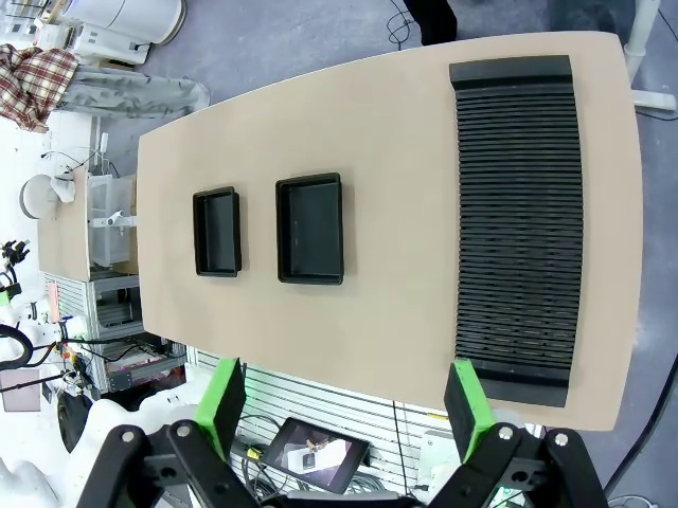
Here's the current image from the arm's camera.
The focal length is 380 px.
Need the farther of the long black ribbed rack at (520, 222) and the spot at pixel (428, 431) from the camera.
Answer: spot at pixel (428, 431)
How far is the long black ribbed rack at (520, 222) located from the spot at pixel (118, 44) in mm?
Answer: 3062
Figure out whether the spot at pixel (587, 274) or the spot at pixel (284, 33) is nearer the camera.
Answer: spot at pixel (587, 274)
